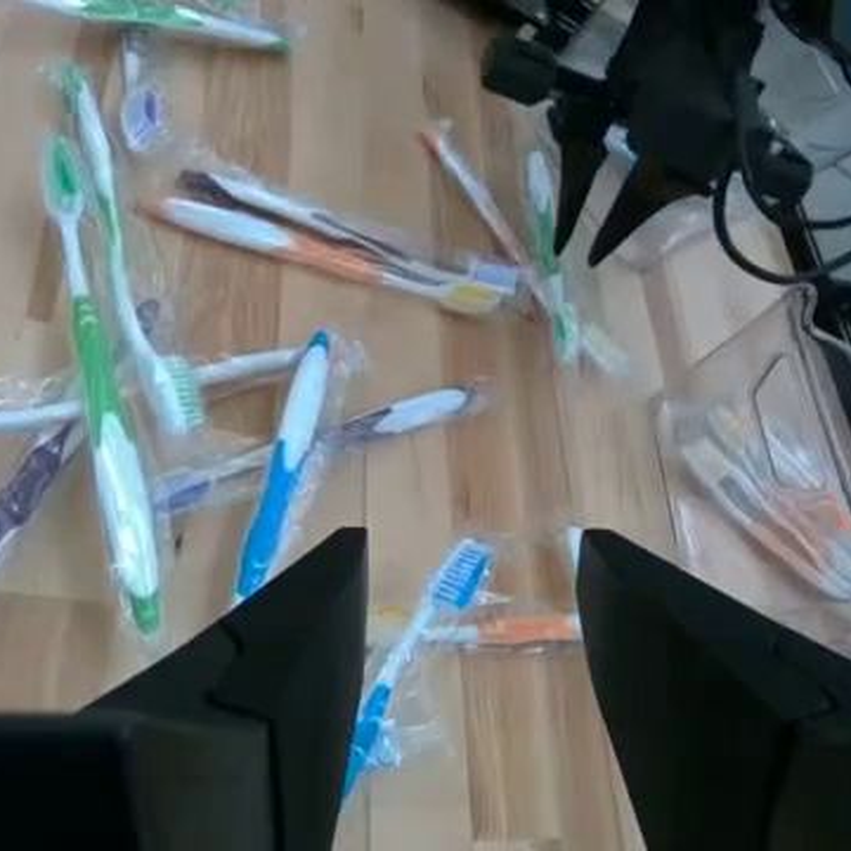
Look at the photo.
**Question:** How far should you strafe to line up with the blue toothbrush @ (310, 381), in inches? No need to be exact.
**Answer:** Left by 2 inches

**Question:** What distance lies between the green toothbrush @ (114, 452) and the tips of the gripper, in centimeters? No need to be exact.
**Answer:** 17 centimeters

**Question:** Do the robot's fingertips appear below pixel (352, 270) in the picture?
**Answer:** Yes

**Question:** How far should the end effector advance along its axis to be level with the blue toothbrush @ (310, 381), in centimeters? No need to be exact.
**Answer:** 19 centimeters

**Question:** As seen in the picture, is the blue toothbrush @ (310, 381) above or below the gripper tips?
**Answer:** Above

